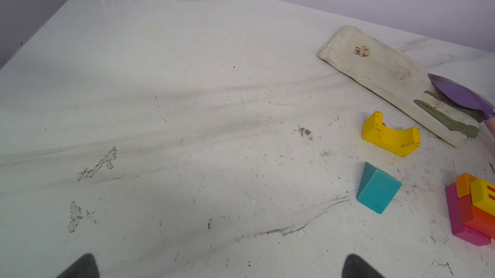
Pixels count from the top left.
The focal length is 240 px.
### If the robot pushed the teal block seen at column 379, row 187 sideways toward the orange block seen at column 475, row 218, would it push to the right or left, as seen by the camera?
Right

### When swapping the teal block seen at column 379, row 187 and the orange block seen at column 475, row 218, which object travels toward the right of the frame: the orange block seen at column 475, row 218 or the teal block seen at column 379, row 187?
The teal block

